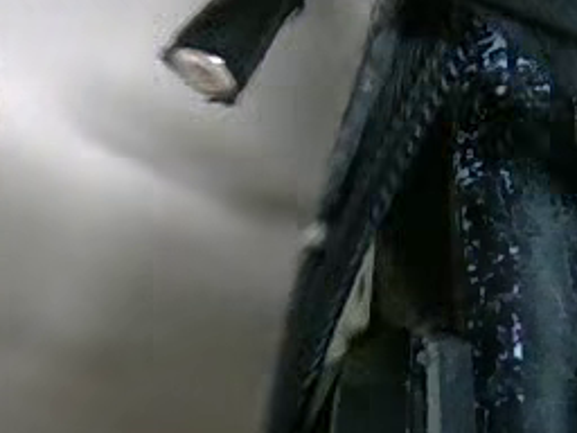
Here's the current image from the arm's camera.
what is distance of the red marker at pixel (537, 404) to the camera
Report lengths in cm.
Maybe 8.0 cm.
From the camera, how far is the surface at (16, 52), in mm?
I'd say 146 mm.
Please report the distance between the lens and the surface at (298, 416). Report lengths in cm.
8.5 cm from the camera.
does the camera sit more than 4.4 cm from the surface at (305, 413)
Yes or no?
yes
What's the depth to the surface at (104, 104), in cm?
It's 15.3 cm away.
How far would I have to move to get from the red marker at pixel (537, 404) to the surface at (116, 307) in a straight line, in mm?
About 82 mm.
